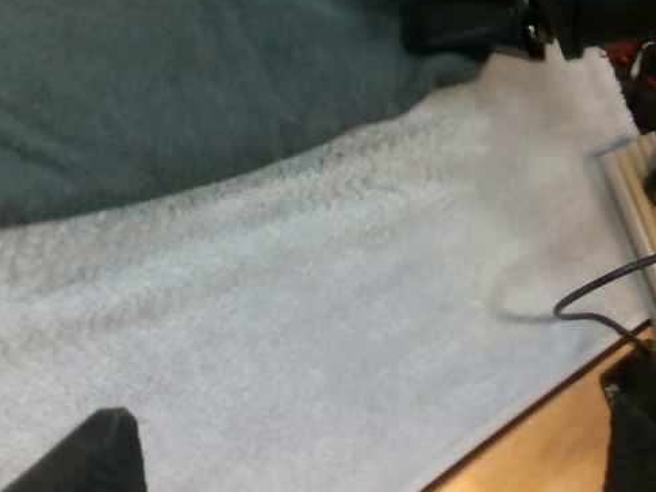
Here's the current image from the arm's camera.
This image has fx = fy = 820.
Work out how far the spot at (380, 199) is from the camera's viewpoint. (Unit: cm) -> 45.7 cm, roughly.
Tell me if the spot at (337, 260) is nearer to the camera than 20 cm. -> No
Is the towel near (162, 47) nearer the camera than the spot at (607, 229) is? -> Yes
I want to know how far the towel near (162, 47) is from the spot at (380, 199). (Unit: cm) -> Somewhere around 14.3 cm.
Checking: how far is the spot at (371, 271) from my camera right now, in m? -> I'd estimate 0.438 m.
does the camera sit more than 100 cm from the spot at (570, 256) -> No
